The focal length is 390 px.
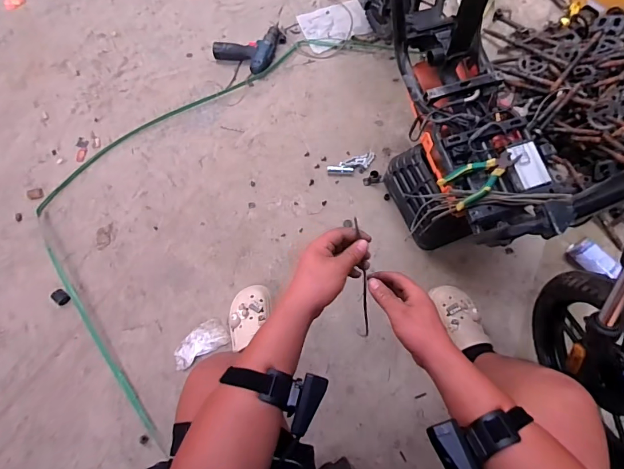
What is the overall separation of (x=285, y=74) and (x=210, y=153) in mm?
380

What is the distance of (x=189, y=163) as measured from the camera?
1215 millimetres

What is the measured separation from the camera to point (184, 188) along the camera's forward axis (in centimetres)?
118.0

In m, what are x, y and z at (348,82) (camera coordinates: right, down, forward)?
(0.125, -0.515, 1.310)

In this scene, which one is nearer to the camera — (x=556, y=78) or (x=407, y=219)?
(x=407, y=219)

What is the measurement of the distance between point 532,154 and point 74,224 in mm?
1216

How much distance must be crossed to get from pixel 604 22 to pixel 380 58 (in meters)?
0.730

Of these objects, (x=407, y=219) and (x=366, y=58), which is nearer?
(x=407, y=219)

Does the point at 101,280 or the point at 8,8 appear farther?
the point at 8,8

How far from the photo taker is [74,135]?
48.67 inches

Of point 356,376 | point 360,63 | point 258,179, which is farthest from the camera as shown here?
point 360,63

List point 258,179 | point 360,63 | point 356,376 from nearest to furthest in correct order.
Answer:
1. point 356,376
2. point 258,179
3. point 360,63

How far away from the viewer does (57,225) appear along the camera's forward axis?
111.9 cm

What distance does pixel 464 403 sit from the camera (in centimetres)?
44.6

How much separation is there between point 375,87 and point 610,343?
39.12 inches

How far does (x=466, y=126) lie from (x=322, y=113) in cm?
50.7

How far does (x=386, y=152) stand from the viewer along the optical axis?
1.224 m

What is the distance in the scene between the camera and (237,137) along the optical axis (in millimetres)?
1251

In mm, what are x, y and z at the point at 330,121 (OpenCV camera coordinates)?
(60, -368, 1257)

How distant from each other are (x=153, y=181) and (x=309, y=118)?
0.530 m

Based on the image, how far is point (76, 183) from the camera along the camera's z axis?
1175 millimetres

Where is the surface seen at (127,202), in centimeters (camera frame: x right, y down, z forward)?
(-55.7, -9.8, 117.0)

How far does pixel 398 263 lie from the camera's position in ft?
3.676
